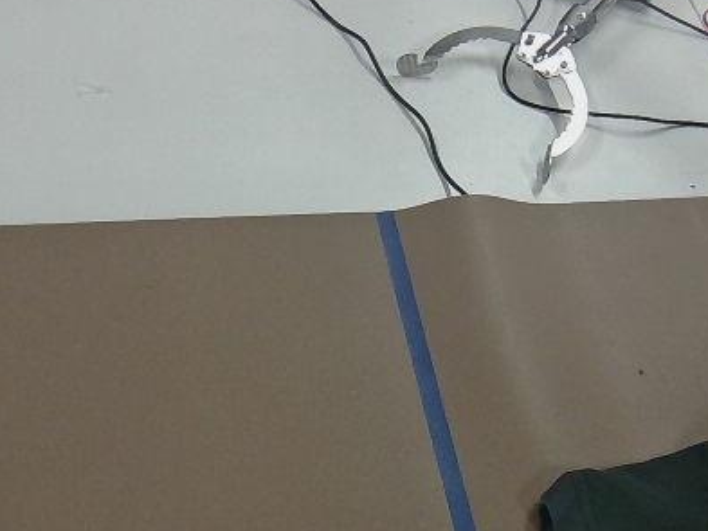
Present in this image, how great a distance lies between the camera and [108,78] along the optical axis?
0.638 m

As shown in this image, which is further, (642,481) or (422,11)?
(422,11)

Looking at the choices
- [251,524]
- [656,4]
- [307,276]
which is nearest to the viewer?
[251,524]

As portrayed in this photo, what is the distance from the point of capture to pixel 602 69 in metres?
0.747

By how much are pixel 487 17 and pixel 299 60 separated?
0.187 meters

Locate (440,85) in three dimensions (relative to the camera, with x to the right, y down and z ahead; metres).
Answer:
(0.071, -0.148, 0.697)

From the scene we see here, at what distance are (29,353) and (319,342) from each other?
13.3 cm

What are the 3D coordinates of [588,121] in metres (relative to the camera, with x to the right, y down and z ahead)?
(0.197, -0.121, 0.703)

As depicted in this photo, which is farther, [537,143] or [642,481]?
[537,143]

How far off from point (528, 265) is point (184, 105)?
0.302 m

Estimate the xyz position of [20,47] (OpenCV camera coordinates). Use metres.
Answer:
(-0.241, -0.157, 0.641)

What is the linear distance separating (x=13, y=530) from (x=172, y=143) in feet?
1.086

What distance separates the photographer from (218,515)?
0.361 m

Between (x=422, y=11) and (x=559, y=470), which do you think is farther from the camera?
(x=422, y=11)

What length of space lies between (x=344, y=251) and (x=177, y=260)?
87 millimetres

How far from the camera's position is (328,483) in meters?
0.377

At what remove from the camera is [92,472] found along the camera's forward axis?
0.364 m

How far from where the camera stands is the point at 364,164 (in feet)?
2.074

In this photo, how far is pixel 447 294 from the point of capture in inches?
17.57

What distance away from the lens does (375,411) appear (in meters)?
0.401

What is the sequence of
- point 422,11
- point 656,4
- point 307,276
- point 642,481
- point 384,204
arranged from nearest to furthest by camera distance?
1. point 642,481
2. point 307,276
3. point 384,204
4. point 422,11
5. point 656,4

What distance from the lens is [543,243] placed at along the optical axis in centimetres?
47.6

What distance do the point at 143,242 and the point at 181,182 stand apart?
166 millimetres
